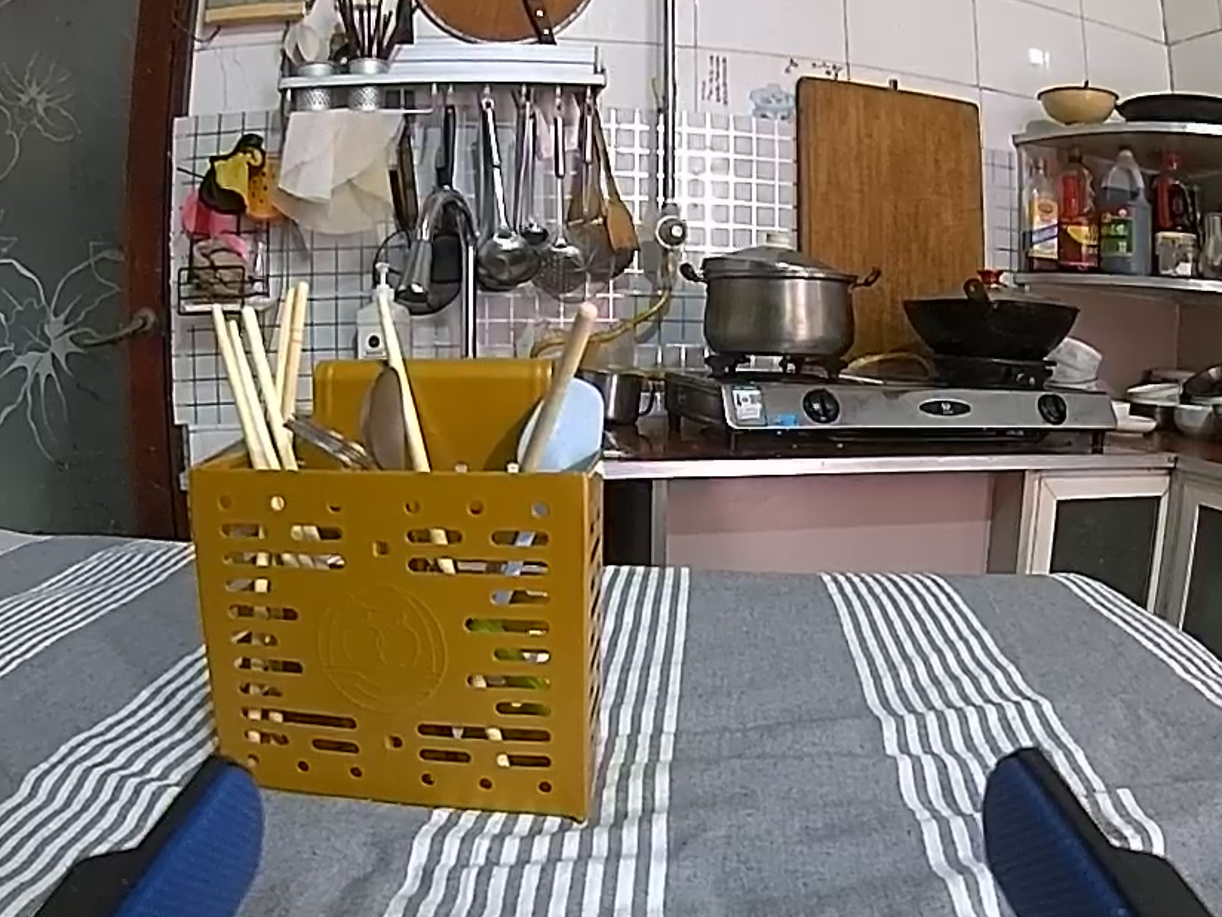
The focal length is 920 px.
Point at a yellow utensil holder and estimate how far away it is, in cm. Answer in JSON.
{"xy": [395, 628], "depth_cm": 31.3}
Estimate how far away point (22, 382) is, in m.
1.52
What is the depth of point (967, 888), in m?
0.26
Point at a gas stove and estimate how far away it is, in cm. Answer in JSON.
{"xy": [733, 399], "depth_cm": 123.4}
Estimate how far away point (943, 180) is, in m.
1.72
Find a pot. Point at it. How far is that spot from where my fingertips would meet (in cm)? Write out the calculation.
Where the fingertips would meet: pixel (623, 747), depth: about 12.9 cm
Pot: pixel (774, 298), depth: about 133.7 cm
Forward = object depth - fingertip depth = 133.7 - 12.9 = 120.8 cm
Right of the fingertips: about 23.7 cm
Down from the fingertips: about -33.0 cm
Straight-line distance = sqrt(forward^2 + right^2 + down^2) = sqrt(120.8^2 + 23.7^2 + (-33.0)^2) = 127.4 cm
